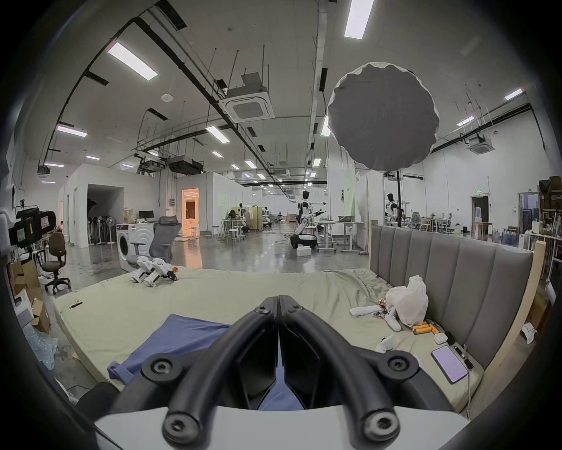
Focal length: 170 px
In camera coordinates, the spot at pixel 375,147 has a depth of 103.2 centimetres.
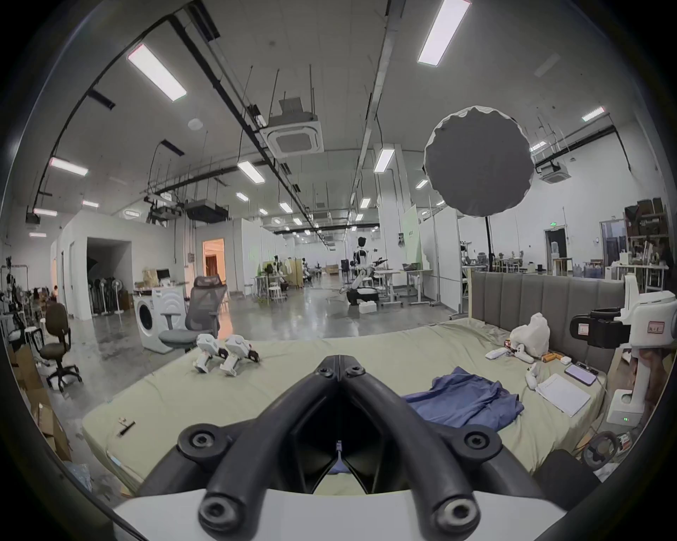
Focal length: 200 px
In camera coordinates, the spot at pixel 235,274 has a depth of 662.3 centimetres.
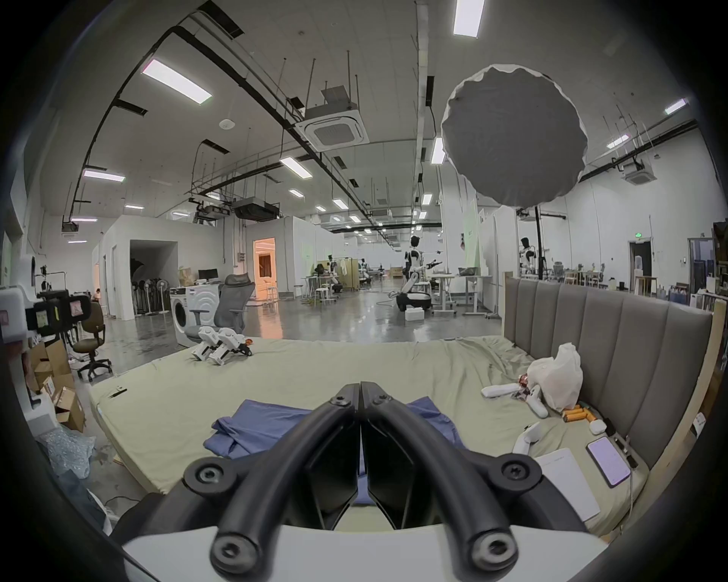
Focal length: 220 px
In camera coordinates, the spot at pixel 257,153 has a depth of 547.2 centimetres.
